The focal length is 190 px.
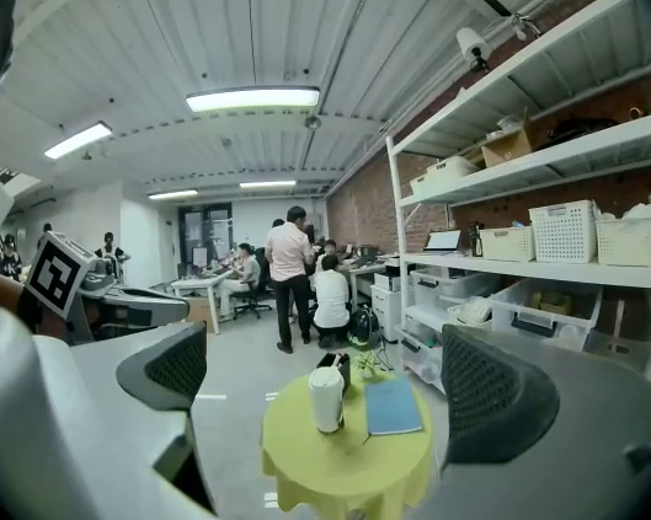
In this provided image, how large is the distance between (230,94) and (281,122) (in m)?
0.951

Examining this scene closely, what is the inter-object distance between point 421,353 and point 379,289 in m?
0.944

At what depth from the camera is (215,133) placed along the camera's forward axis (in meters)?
1.826

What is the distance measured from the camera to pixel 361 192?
3.410m

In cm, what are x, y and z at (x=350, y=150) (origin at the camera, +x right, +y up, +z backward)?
(50.1, 214.5, -327.0)

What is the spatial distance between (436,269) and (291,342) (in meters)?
1.786

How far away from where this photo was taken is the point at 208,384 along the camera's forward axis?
4.572ft

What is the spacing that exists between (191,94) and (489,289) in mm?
2845

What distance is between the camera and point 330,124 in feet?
7.045

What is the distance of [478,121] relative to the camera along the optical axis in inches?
30.84

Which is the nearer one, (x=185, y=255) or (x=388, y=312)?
(x=388, y=312)

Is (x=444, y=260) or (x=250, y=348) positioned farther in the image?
(x=250, y=348)

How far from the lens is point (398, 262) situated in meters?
1.861

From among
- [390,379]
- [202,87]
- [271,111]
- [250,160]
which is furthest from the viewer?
[250,160]

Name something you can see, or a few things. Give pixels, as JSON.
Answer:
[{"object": "yellow-green cloth", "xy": [345, 470]}, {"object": "blue notebook", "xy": [391, 406]}]

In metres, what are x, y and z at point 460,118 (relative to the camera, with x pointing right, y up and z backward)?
(0.829, 0.820, -0.784)

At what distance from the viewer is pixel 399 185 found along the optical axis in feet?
4.423

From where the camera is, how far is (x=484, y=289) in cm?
105.8
